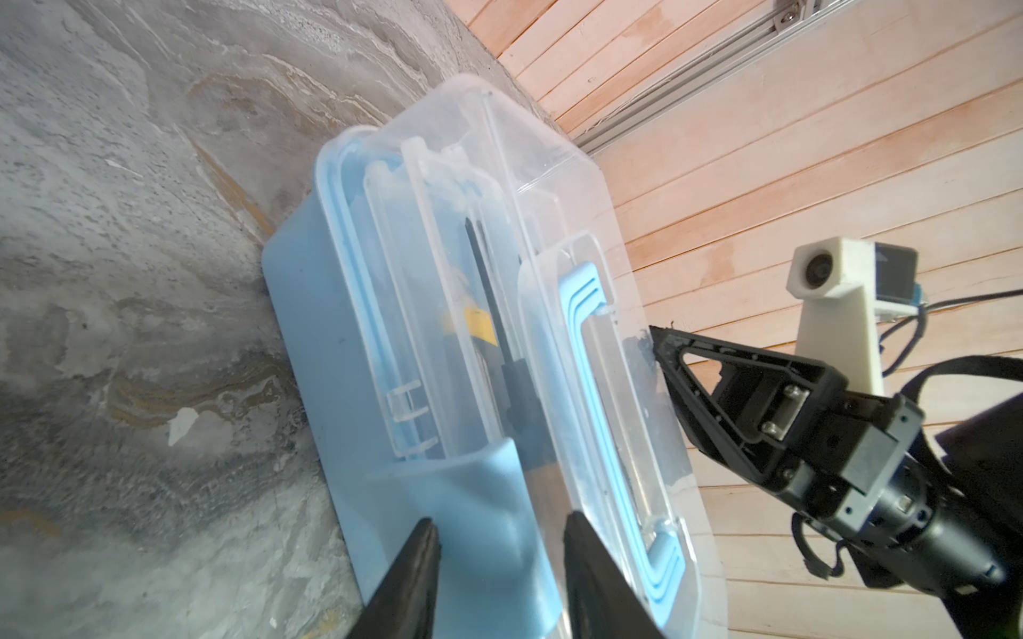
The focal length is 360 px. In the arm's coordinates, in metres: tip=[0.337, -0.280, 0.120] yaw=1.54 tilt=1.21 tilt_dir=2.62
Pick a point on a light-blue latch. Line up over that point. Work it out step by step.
Light-blue latch: at (475, 485)
Going straight down, the gripper lands at: (498, 537)
Gap right in the image ≈ -0.011 m
Gap up in the image ≈ 0.011 m
Image right, in the arm's axes = (cos(yaw), sin(yaw)) = (cos(1.54), sin(1.54)) = (0.031, 1.000)
Image up, in the arm's axes = (-sin(yaw), cos(yaw)) = (-1.000, 0.031)
Move = gap right × image right + gap up × image up = -0.011 × (0.031, 1.000) + 0.011 × (-1.000, 0.031) = (-0.011, -0.011) m
Goal = tip + move = (0.337, -0.280) + (-0.011, -0.011) = (0.326, -0.291) m
Distance to move = √((-0.011)² + (-0.011)²) = 0.016 m
Lined up before the move (within 0.02 m)? 0.016 < 0.02, so yes
